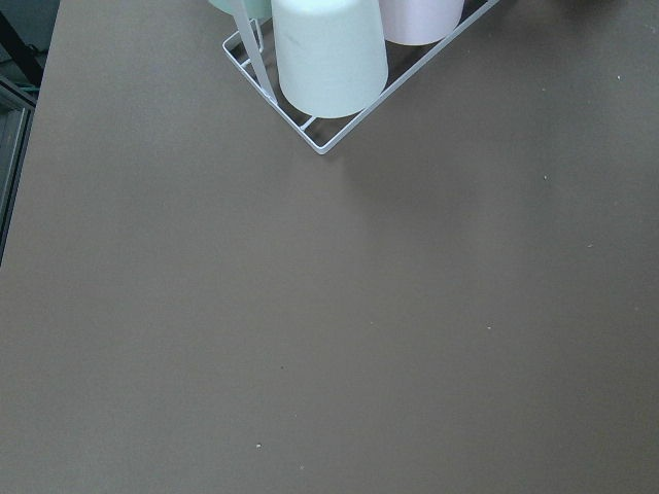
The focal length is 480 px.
[request] What is the depth value of point (189,473)? (in millimetres)
[reply] Roughly 381 mm.
[request] How much distance separates the camera from point (309,431)? (in millimetres)
[reply] Roughly 381 mm.
[request] How far off is point (154,24) from whoever took this picture? (in millimetres)
[reply] Roughly 445 mm.
[request] Can you tell how far point (166,203) is from the camera? (in millimetres)
[reply] Roughly 417 mm.
[request] Can you measure point (309,431) to point (189,473)? (in millimetres)
[reply] Roughly 101 mm.
[request] Judging from the image, how far is point (154,24) from point (501,458)? (in millimetres)
[reply] Roughly 480 mm.
